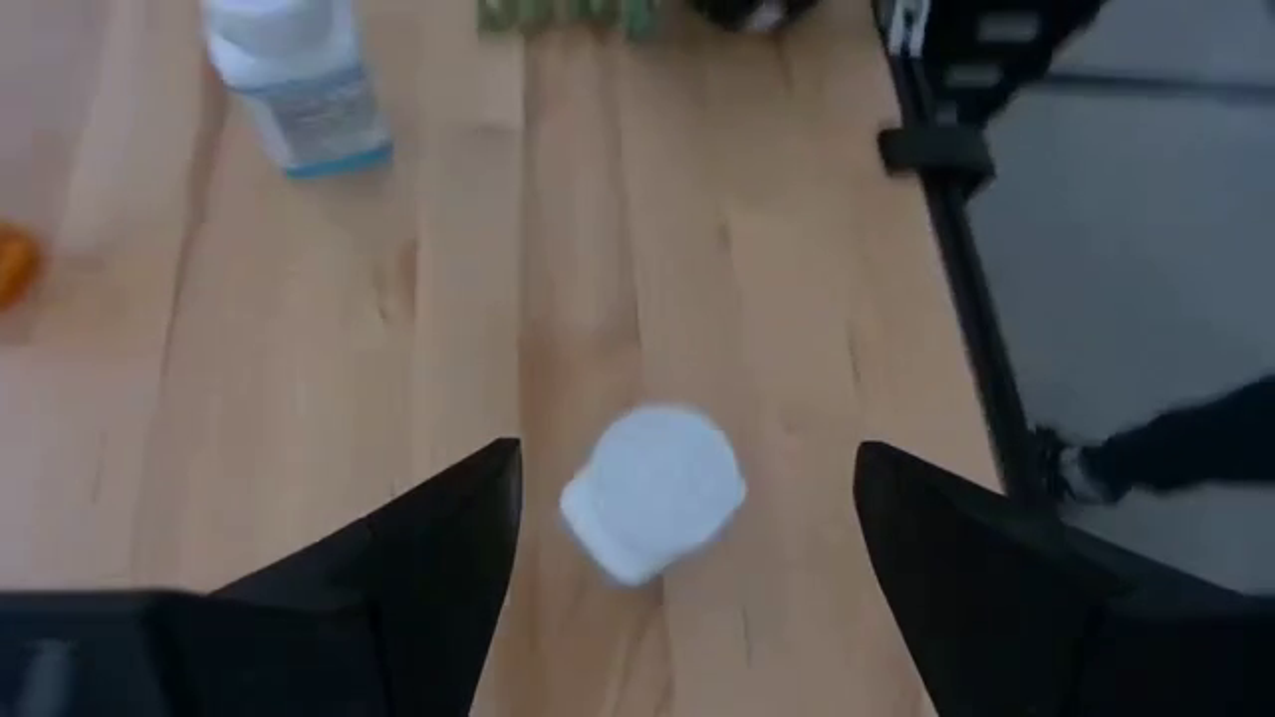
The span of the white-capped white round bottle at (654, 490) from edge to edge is 5.2 centimetres.
